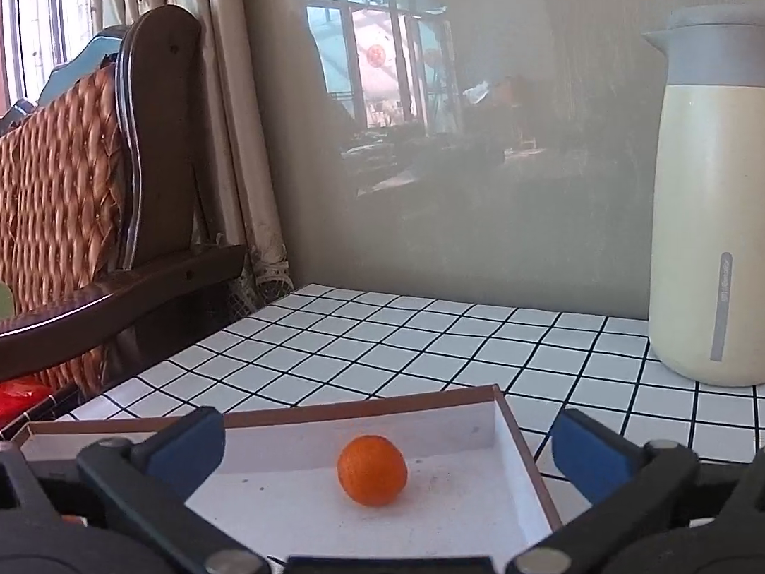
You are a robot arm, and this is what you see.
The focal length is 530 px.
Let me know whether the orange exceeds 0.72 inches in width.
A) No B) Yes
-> B)
